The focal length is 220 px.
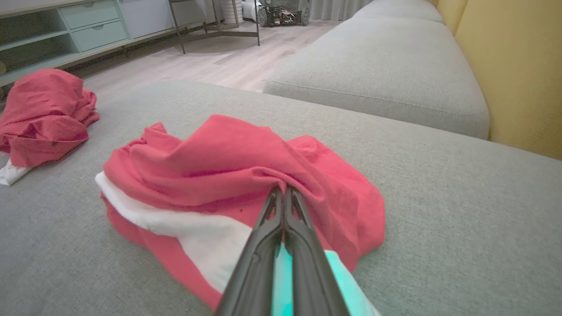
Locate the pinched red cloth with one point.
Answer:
(283,189)

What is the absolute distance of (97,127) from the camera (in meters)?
0.350

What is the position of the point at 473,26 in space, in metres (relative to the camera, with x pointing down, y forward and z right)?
(-0.592, 0.811, 0.762)

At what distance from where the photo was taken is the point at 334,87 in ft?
1.730

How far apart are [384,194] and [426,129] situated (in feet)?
0.622

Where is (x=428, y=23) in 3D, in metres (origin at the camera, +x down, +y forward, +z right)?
(-0.756, 1.030, 0.729)

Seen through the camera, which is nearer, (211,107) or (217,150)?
(217,150)

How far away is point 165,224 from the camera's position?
13.9 centimetres

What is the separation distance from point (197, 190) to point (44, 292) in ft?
0.593

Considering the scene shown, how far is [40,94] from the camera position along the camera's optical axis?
281mm

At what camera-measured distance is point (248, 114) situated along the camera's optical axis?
35.1 centimetres

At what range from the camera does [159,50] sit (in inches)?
85.00

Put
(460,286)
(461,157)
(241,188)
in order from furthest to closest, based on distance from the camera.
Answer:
(461,157) > (460,286) > (241,188)

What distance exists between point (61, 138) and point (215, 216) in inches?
12.34

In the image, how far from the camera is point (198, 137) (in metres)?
0.136

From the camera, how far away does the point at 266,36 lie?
244.8 cm

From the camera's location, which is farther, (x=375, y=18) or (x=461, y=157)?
(x=375, y=18)

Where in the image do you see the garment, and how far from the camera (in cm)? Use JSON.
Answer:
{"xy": [210, 166], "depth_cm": 13.5}

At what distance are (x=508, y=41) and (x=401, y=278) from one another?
0.717 meters
